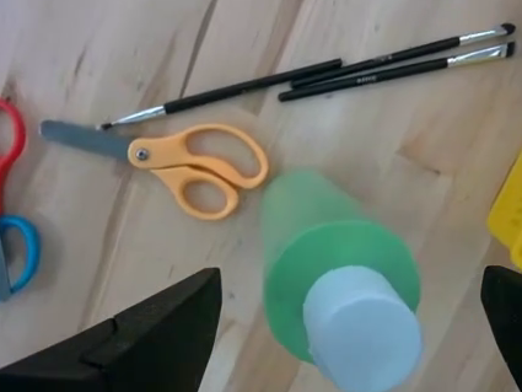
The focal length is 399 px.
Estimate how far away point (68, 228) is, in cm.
23.4
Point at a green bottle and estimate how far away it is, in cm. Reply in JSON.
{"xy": [332, 290], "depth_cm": 10.0}
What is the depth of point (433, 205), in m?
0.263
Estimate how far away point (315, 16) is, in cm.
22.7
